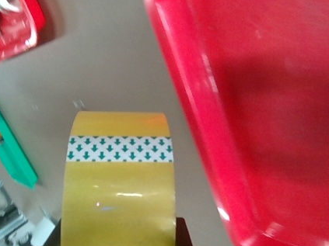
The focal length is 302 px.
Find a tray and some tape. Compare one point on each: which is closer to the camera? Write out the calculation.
Tray: at (299, 132), depth ≈ 25.3 cm
Tape: at (118, 170), depth ≈ 13.5 cm
Compare the depths: 13.5 < 25.3
Closer: tape
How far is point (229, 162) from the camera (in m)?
0.315
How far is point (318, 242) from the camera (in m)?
0.298
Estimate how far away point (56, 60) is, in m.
0.497
